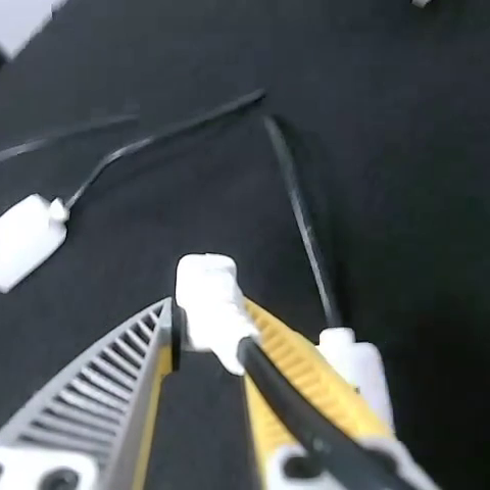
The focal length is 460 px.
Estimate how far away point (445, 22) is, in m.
0.229
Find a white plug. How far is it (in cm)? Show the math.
Pixel: (208, 285)
Endpoints: (187, 321), (245, 307)
Size in the image = √((245 − 187)² + (321 − 307)²) = 60 px
Actual size ≈ 1.6 cm
Depth = focal length × actual size ÷ size in the image = 460 × 1.6 ÷ 60 = 12.3 cm
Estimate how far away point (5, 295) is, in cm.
26.0
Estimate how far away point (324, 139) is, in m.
0.224
